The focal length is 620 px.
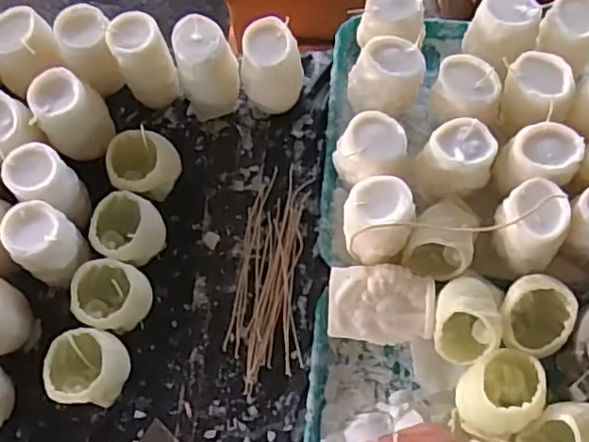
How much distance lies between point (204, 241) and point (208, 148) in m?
0.12

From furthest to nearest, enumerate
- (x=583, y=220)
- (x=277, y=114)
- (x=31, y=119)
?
(x=277, y=114) > (x=31, y=119) > (x=583, y=220)

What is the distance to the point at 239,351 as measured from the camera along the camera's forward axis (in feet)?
2.16

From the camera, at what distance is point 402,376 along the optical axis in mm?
641

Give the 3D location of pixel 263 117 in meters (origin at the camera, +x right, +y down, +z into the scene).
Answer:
(-0.038, -0.127, 0.765)

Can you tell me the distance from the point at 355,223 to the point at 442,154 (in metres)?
0.12

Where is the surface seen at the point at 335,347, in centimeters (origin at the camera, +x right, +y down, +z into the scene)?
(4.3, 13.2, 65.5)

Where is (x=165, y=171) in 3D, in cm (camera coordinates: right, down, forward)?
(-14.3, -5.5, 69.1)

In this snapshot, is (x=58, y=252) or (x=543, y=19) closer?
(x=58, y=252)

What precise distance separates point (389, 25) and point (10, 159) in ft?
1.40

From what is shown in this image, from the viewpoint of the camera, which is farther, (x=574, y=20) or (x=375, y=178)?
(x=574, y=20)

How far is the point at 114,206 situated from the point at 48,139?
103 millimetres

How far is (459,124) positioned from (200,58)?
0.931 feet

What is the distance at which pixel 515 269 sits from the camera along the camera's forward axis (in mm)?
638

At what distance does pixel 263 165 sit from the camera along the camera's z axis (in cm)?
74.2

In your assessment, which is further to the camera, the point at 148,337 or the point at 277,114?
the point at 277,114

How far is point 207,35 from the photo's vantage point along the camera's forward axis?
0.68 m

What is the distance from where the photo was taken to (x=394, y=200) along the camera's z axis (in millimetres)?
604

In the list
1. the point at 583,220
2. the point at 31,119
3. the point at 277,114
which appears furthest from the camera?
the point at 277,114

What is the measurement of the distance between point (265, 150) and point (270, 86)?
8.2 cm

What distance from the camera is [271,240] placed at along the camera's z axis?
70.6 centimetres

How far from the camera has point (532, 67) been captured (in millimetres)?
665

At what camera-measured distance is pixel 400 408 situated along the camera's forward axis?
24.20 inches
